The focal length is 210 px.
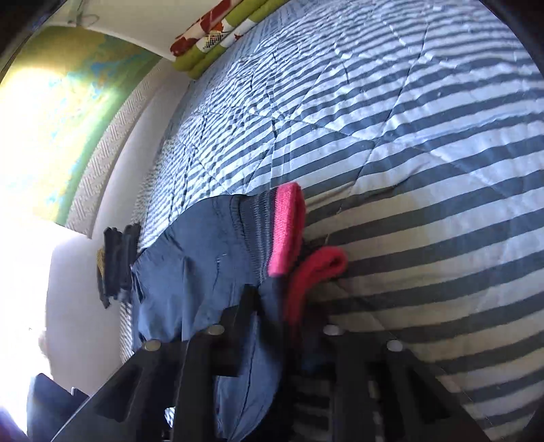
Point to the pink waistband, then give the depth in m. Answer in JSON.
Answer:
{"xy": [287, 228], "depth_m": 0.109}

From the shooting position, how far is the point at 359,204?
0.405 feet

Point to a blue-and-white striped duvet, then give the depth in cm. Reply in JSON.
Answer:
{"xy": [408, 170], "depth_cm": 10.4}

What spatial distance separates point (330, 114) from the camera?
16.0 cm

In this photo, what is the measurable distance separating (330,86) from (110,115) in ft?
4.136

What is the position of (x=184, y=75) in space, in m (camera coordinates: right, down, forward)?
(-0.714, -1.298, 1.216)

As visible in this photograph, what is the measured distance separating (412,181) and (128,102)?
1444mm

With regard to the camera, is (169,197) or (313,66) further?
(169,197)

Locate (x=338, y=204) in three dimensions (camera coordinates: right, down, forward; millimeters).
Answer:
(44, -21, 134)

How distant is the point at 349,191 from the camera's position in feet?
0.430

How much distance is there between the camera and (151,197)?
0.618 m

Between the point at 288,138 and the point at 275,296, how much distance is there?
0.155m

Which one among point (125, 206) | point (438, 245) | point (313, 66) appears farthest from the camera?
point (125, 206)

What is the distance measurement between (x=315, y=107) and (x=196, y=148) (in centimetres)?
30.1

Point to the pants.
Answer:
(190, 272)

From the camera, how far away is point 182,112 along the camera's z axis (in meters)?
0.842

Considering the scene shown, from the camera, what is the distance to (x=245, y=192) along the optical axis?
213 millimetres

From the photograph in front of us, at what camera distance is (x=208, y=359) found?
0.199ft

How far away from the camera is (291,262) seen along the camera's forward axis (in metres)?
0.108

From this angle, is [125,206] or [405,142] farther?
[125,206]
